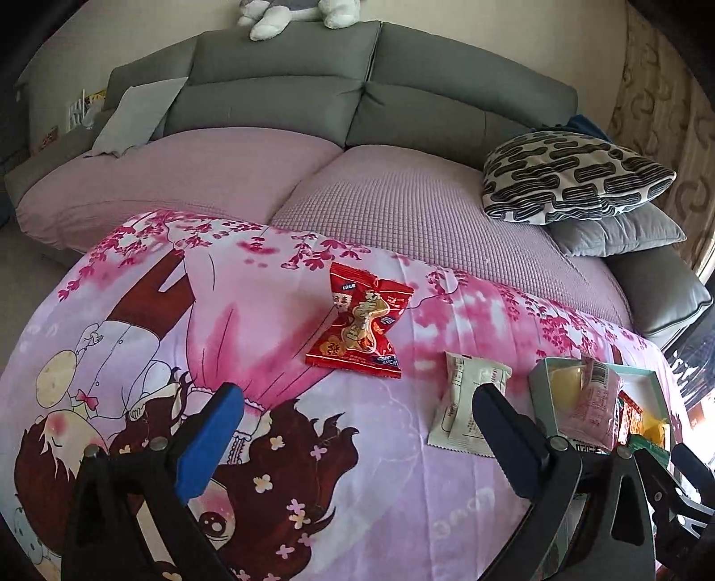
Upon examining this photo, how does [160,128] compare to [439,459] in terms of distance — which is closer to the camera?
[439,459]

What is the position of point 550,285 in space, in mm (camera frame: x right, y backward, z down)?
(297, -343, -34)

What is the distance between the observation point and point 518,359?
0.781 ft

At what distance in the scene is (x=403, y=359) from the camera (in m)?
0.224

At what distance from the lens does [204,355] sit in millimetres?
189

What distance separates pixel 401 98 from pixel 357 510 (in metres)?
0.942

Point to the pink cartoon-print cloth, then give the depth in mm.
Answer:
(393, 491), 151 mm

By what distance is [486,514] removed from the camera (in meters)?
0.139

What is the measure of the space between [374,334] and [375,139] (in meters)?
0.739

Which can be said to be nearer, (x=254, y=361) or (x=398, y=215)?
(x=254, y=361)

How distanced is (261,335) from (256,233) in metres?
0.157

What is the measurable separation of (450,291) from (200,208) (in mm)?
388

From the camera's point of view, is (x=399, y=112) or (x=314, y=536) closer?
(x=314, y=536)

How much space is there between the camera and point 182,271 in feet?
0.786

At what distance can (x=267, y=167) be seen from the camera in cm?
50.3

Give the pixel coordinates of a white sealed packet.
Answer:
(469, 402)

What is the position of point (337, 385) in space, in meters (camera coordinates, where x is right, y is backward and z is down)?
(-0.014, -0.201, 0.058)

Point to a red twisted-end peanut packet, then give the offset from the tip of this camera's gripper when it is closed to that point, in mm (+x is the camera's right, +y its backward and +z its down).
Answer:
(362, 326), offset (4, -66, -22)

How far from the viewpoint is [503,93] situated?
596mm

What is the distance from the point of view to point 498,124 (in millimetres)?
629
